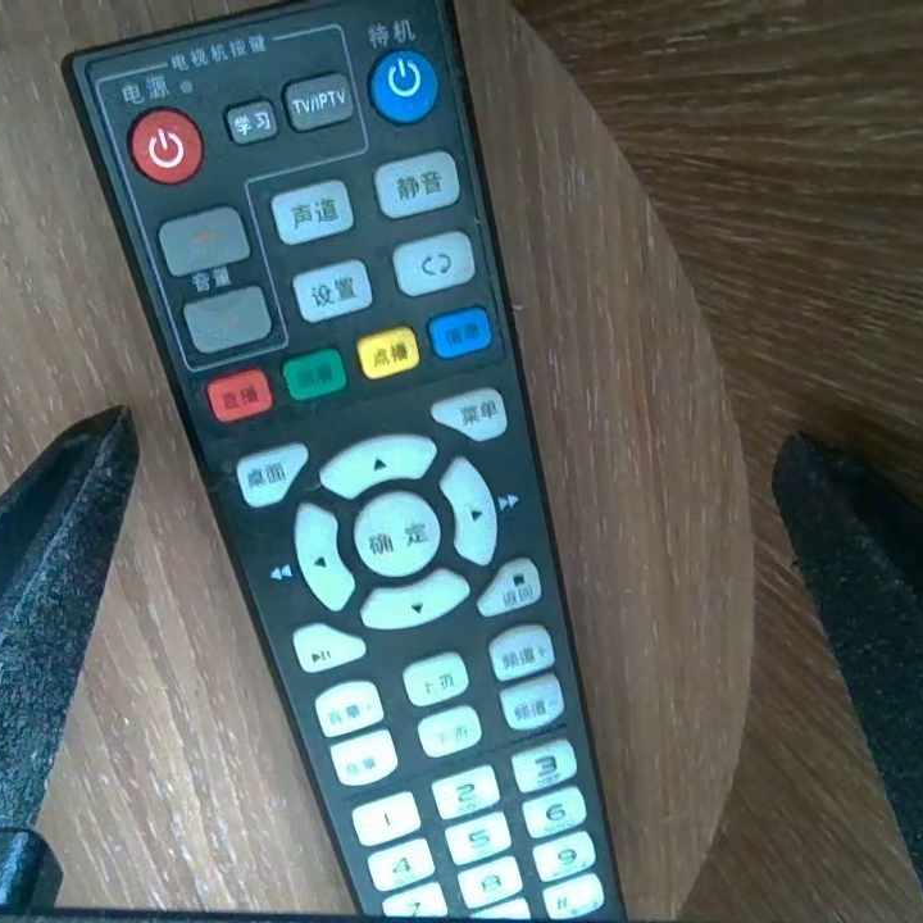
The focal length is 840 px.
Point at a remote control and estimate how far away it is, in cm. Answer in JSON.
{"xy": [281, 132], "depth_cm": 10.9}
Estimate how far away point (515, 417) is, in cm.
13.0
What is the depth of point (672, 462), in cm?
15.7
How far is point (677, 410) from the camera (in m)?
0.15
